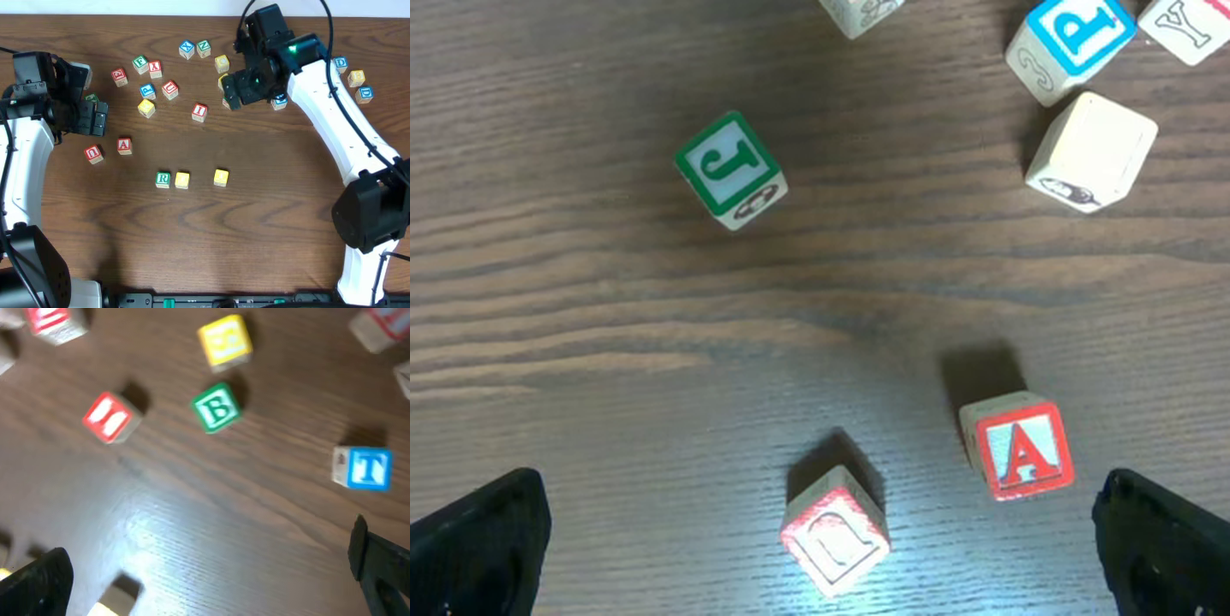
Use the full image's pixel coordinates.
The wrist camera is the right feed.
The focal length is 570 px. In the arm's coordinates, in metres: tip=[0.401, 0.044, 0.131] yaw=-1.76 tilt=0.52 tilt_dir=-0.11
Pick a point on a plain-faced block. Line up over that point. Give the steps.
Plain-faced block: pixel (1092, 148)
Where the gripper would land: (827, 407)
Error right in the image ≈ 0.094 m
Error up in the image ≈ 0.096 m
Image right, in the arm's axes = (cos(yaw), sin(yaw)) = (cos(-1.76), sin(-1.76)) = (-0.188, -0.982)
Image up, in the arm's axes = (-sin(yaw), cos(yaw)) = (0.982, -0.188)
Move = error right * image right + error up * image up = 0.094 * (-0.188, -0.982) + 0.096 * (0.982, -0.188) = (0.077, -0.110) m
New position = tip + move = (0.401, 0.044) + (0.077, -0.110) = (0.478, -0.066) m
Distance to move = sqrt(0.077^2 + (-0.110)^2) = 0.134 m
Lined up to begin with (within 0.02 m)? 0.134 >= 0.02, so no
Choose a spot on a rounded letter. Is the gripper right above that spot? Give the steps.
Rounded letter: pixel (835, 533)
Where the gripper would land: (827, 407)
Error right in the image ≈ 0.004 m
Error up in the image ≈ -0.041 m
Image right, in the arm's axes = (cos(yaw), sin(yaw)) = (cos(-1.76), sin(-1.76)) = (-0.188, -0.982)
Image up, in the arm's axes = (-sin(yaw), cos(yaw)) = (0.982, -0.188)
Move = error right * image right + error up * image up = 0.004 * (-0.188, -0.982) + (-0.041) * (0.982, -0.188) = (-0.041, 0.004) m
New position = tip + move = (0.401, 0.044) + (-0.041, 0.004) = (0.360, 0.048) m
Distance to move = sqrt((-0.041)^2 + 0.004^2) = 0.041 m
Lined up (within 0.02 m)? 0.041 >= 0.02, so no
